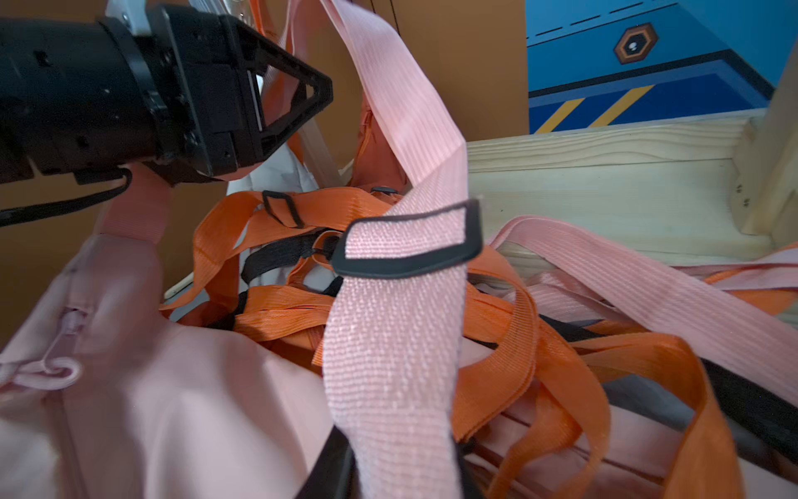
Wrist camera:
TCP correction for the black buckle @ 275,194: Left: 113 mm, then up: 6 mm.
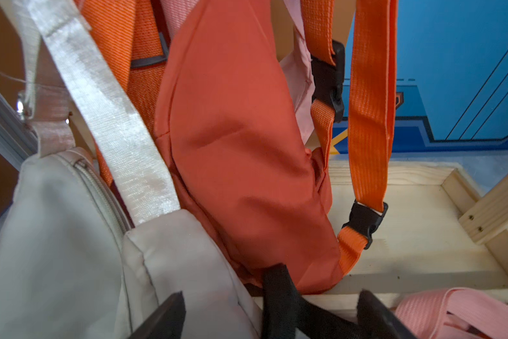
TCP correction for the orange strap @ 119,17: Left: 89 mm, then up: 111 mm.
